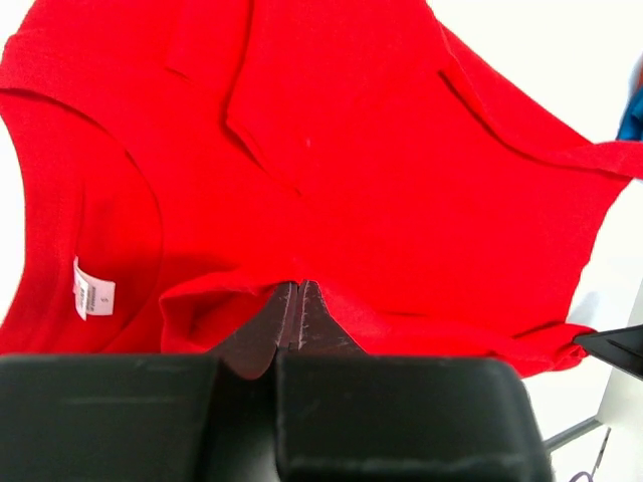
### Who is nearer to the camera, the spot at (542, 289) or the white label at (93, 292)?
It looks like the white label at (93, 292) is nearer.

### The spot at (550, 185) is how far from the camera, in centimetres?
It's about 42.7 cm away.

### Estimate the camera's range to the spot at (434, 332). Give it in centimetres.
It's 38.3 cm away.

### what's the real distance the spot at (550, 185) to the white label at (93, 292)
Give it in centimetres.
Somewhere around 44.4 cm.

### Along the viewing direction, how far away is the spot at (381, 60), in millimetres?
Roughly 271 mm.

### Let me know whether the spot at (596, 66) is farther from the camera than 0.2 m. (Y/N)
Y.

